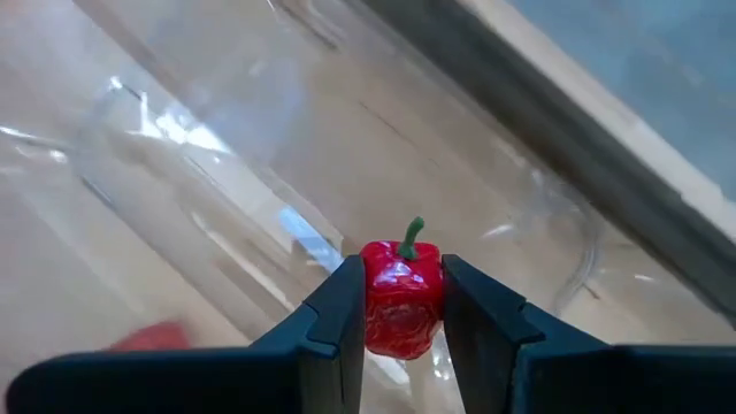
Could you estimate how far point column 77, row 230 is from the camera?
Estimated at 17.6 centimeters.
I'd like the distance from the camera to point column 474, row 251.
Estimated at 16.9 centimeters.
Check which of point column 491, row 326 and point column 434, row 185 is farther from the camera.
The more distant is point column 434, row 185.
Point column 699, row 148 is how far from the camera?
Looks like 16.9 centimeters.
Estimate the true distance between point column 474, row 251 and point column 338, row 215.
6.4 centimeters
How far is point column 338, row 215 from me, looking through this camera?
About 17.2 centimeters.
